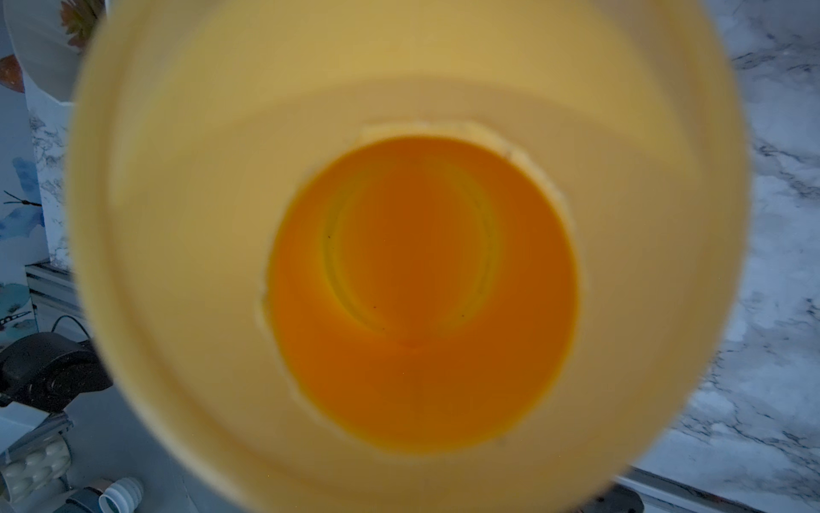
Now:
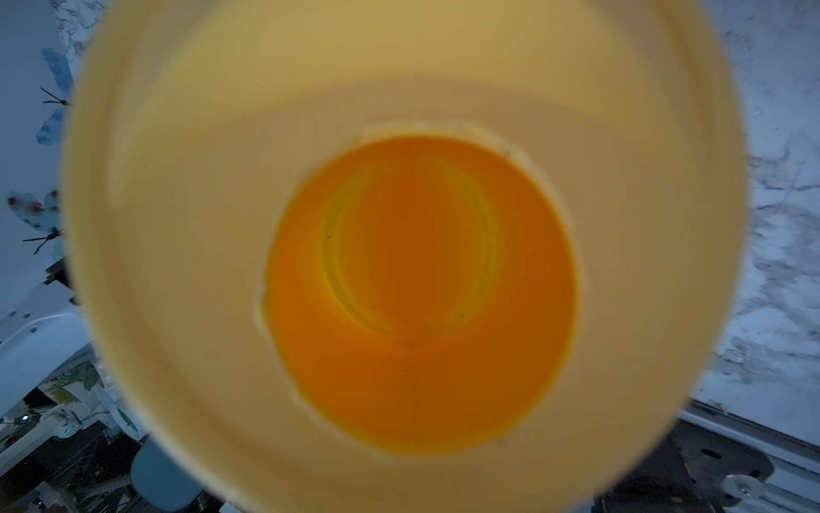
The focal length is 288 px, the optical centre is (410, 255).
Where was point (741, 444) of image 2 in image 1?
[616, 484]
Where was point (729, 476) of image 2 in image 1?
out of view
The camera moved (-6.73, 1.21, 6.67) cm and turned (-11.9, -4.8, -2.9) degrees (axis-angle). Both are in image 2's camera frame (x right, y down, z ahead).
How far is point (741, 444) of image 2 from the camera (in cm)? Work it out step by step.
Match in image 1: (616, 484)
Lens distortion: small, but non-square pixels can throw off triangulation
Depth by eye ≈ 26.5 cm
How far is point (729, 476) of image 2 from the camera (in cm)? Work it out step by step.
Match in image 1: out of view, so can't triangulate
Depth by eye ≈ 27.1 cm
